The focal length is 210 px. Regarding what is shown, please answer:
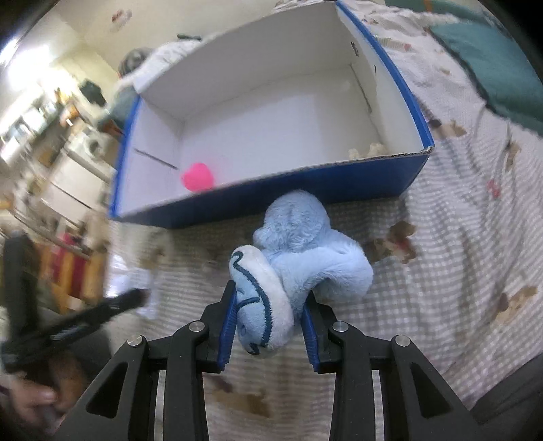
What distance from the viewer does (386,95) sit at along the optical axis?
0.434 ft

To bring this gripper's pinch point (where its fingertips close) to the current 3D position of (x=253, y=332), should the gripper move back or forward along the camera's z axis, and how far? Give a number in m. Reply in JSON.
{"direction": "back", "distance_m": 0.032}

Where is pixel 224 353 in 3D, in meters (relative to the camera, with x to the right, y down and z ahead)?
(-0.018, 0.047, 0.072)

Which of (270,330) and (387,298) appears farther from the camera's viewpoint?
(387,298)

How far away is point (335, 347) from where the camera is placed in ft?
0.229

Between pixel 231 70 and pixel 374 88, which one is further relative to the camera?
pixel 231 70

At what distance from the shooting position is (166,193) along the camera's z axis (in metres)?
0.314

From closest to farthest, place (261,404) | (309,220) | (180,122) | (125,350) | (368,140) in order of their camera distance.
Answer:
(125,350) < (309,220) < (261,404) < (368,140) < (180,122)

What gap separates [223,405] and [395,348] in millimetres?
197

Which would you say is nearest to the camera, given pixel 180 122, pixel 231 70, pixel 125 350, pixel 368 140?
pixel 125 350

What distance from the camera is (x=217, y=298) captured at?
0.222 metres

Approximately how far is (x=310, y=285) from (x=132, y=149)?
1.016 ft

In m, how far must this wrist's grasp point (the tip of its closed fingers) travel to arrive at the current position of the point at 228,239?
0.138

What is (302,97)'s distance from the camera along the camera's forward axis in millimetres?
249

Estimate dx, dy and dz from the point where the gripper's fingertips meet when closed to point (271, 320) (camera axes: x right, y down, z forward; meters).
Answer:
(0.000, 0.005, -0.034)

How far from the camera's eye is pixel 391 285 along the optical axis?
0.473 feet

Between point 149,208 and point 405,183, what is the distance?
229 mm

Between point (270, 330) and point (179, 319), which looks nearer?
point (270, 330)

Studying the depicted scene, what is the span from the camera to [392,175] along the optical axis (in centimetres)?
12.6

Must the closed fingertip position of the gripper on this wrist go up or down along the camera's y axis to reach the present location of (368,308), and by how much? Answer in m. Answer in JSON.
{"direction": "down", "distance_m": 0.022}

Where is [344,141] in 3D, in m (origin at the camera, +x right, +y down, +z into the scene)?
(0.090, -0.112, 0.222)

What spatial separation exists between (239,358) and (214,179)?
0.239 metres

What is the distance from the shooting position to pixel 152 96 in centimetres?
25.8

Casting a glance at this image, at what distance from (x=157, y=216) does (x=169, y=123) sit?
22.4 centimetres

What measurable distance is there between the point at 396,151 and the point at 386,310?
14.3 centimetres

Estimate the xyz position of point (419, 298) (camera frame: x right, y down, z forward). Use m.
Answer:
(0.119, 0.050, 0.129)

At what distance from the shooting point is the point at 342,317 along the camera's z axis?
0.152m
